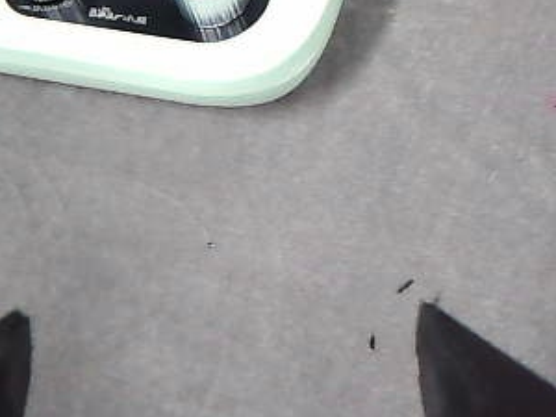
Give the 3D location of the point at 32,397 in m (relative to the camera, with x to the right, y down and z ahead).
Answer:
(-0.105, 0.081, 0.361)

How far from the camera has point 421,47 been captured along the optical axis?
0.399 metres

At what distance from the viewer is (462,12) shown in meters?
0.403

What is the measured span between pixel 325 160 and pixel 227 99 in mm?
55

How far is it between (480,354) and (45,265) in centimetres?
30.8

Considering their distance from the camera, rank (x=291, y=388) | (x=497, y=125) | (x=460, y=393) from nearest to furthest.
(x=460, y=393) < (x=291, y=388) < (x=497, y=125)

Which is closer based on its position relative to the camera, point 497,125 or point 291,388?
point 291,388

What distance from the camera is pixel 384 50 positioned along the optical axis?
401mm

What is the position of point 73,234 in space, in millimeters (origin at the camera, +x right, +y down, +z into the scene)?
(-96, 12, 391)

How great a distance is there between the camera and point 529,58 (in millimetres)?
386

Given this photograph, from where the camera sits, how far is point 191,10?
349 mm

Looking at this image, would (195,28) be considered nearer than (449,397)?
No

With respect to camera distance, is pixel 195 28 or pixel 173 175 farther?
pixel 173 175

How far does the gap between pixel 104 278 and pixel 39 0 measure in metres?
0.133

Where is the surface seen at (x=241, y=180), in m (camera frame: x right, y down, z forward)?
(-0.017, -0.013, 0.387)

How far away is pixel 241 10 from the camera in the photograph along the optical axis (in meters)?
0.355

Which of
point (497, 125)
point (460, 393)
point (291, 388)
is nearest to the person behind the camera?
point (460, 393)

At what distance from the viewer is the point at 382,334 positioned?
34.6cm

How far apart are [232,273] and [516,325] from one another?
0.384 ft

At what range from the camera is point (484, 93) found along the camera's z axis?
15.05 inches

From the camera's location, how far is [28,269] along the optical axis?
15.23 inches

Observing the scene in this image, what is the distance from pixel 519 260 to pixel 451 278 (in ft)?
0.092

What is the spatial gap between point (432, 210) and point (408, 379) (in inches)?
2.85
